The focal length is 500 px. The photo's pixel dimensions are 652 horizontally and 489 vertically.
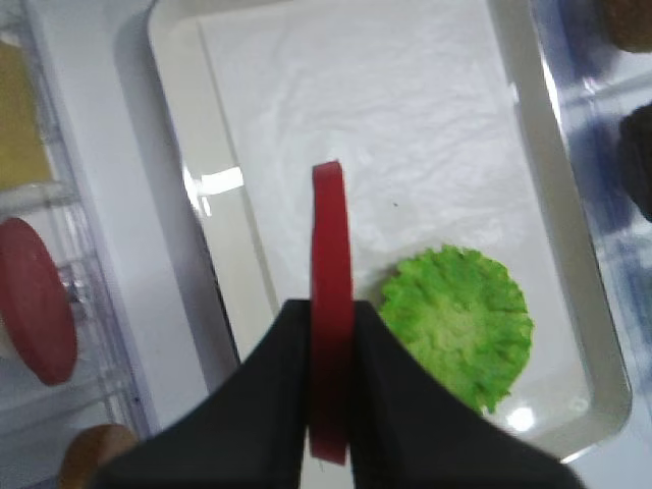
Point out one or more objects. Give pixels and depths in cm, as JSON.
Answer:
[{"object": "tomato slice", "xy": [328, 246], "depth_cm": 10.9}]

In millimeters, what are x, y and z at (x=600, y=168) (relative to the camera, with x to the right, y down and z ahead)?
(204, -39, 377)

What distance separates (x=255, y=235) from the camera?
31.3 centimetres

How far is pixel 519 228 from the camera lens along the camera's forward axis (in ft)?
1.17

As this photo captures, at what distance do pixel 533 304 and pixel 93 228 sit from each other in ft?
0.97

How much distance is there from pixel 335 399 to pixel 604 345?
0.33 meters

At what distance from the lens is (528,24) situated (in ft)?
1.14

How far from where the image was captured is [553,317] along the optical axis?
36.5 cm

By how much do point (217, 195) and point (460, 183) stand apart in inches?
6.54

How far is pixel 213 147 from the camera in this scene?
0.31m

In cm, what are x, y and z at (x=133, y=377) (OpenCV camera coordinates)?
(-11.3, 9.1, 29.4)

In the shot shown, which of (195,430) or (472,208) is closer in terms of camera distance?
(195,430)

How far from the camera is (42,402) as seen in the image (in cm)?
28.3

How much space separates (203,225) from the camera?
0.30m

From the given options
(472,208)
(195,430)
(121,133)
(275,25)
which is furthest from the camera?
(472,208)

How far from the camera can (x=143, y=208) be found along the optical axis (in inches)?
11.76

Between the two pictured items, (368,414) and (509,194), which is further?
(509,194)

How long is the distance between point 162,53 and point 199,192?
0.276ft
